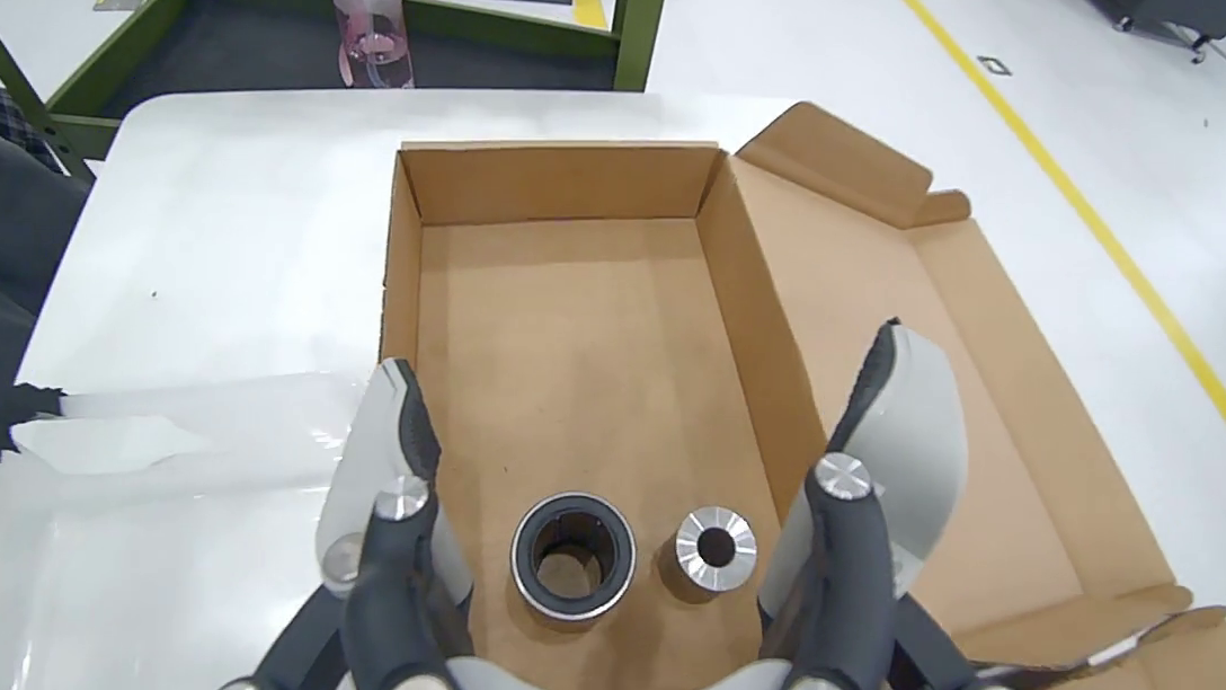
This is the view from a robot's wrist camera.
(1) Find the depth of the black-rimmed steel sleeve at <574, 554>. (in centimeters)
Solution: 27.5 centimeters.
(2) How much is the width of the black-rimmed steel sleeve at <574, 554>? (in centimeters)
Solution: 5.1 centimeters.
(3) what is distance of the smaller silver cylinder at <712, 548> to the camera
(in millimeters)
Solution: 259 millimeters.
